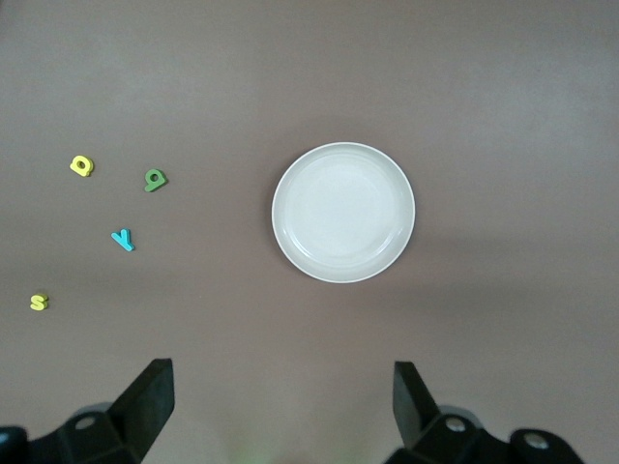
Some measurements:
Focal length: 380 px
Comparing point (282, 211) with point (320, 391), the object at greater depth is point (320, 391).
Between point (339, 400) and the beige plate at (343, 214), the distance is 12 in.
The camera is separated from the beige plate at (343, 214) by 21 in.
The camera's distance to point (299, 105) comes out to 20 in.
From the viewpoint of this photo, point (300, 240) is 21 in away.
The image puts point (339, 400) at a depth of 24 in.
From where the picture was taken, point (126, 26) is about 19 in away.
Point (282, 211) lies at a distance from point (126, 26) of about 12 in.
